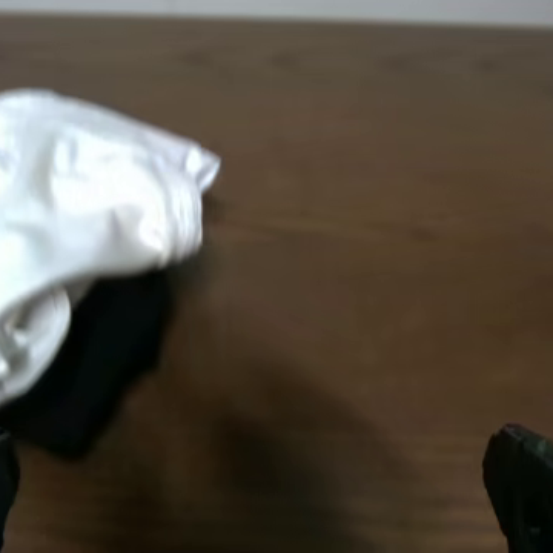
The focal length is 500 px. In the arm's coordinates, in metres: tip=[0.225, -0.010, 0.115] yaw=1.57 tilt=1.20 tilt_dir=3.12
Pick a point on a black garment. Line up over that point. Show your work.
Black garment: pixel (57, 417)
Where the gripper would land: below the picture
Error right in the picture ≈ -0.074 m
Error up in the picture ≈ 0.057 m
Picture right, in the arm's axes = (cos(yaw), sin(yaw)) = (cos(1.57), sin(1.57)) = (0.001, 1.000)
Picture up, in the arm's axes = (-sin(yaw), cos(yaw)) = (-1.000, 0.001)
Move = error right × picture right + error up × picture up = -0.074 × (0.001, 1.000) + 0.057 × (-1.000, 0.001) = (-0.057, -0.074) m
New position = tip + move = (0.225, -0.010) + (-0.057, -0.074) = (0.168, -0.084) m
Distance to move = √((-0.057)² + (-0.074)²) = 0.093 m
Already lined up (within 0.02 m)? 0.093 ≥ 0.02, so no
